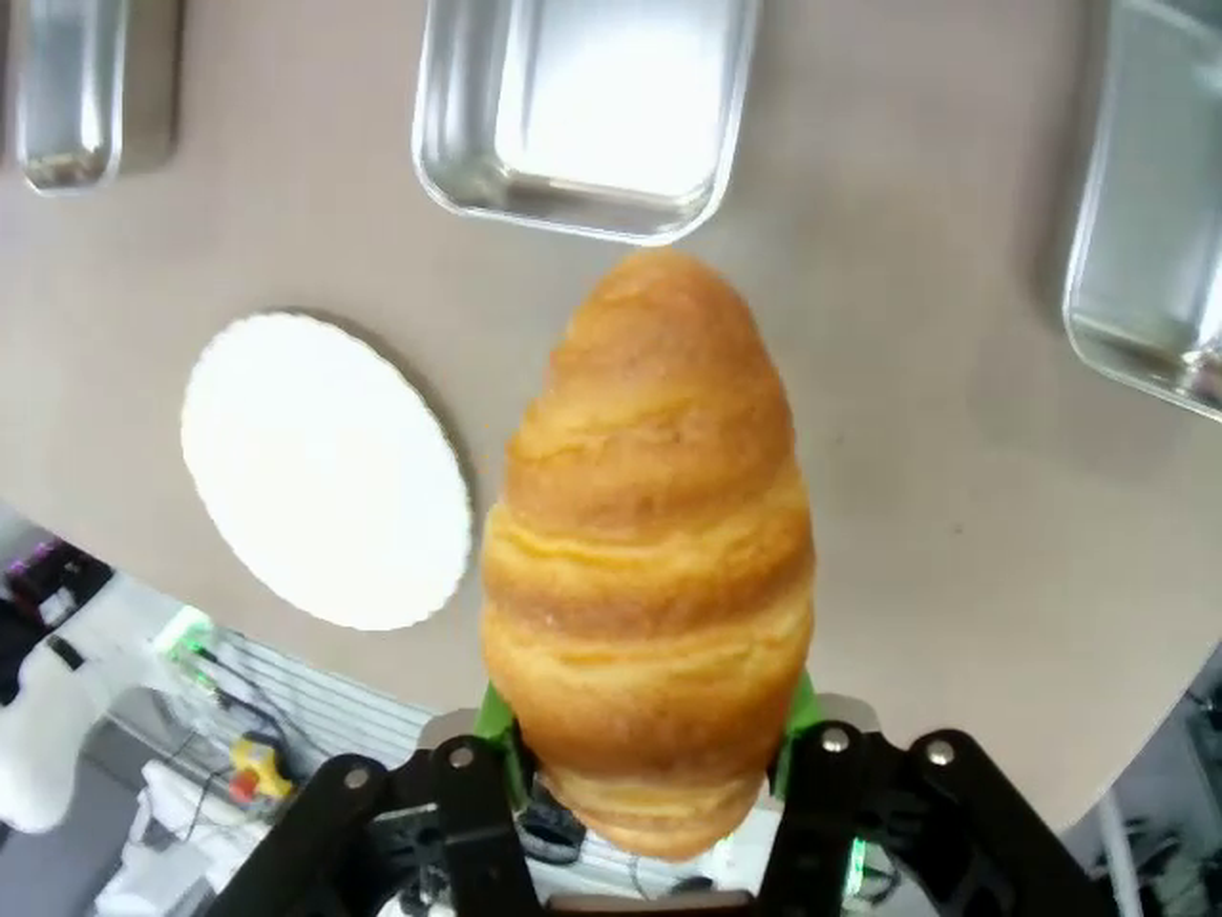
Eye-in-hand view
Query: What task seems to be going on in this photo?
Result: Moving a baked good with a gripper
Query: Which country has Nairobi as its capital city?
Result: Nairobi is the capital of Kenya.
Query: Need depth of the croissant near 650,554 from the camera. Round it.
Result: Somewhere near 9 cm.
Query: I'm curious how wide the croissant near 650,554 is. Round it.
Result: Something like 5 cm.
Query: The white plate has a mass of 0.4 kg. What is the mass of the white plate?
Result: The white plate has a mass of 0.4 kg.
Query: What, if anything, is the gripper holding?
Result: The gripper is holding a golden-brown, croissant-shaped piece of bread.
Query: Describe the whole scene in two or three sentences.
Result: A black gripper with green fingertips holds a golden-brown croissant above a greyish-beige tabletop. A white plate with a scalloped edge and several shiny metal trays sit on the table. Cables and other equipment can be seen beyond the table's edge.
